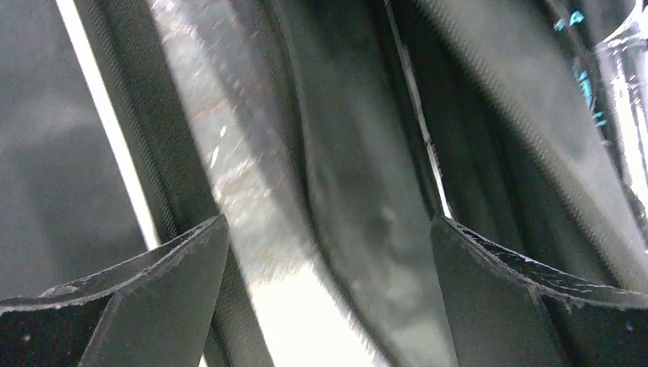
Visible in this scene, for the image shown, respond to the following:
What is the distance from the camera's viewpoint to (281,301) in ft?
0.574

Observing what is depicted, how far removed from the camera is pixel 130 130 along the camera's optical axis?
0.137 metres

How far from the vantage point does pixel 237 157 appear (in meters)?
0.168

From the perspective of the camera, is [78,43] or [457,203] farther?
[457,203]

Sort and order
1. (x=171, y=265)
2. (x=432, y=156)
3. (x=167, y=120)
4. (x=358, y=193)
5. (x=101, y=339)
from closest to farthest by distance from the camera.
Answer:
1. (x=101, y=339)
2. (x=171, y=265)
3. (x=167, y=120)
4. (x=358, y=193)
5. (x=432, y=156)

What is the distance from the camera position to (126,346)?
2.96 inches

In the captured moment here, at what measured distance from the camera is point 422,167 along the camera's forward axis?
221 millimetres

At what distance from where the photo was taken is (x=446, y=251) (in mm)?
125

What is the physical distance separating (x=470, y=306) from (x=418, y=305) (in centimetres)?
12.4

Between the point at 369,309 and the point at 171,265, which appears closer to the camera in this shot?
the point at 171,265

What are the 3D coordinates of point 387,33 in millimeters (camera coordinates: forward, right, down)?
(208, 39, -91)

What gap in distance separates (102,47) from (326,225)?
0.417ft

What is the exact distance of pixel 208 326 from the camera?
4.89 inches

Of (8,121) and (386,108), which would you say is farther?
(386,108)

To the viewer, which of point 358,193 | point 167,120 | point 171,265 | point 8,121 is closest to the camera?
point 171,265

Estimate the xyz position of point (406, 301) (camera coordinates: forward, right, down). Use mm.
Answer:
(215, 52, 74)

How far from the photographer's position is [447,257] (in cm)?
12.4

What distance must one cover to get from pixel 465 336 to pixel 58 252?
0.463ft

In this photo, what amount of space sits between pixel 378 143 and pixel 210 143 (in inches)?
3.82

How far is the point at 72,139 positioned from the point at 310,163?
0.103 metres

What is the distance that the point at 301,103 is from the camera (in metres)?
0.186

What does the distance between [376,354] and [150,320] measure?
0.153 metres

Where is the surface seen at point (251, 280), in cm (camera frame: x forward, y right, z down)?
(16.8, -3.5, 4.7)
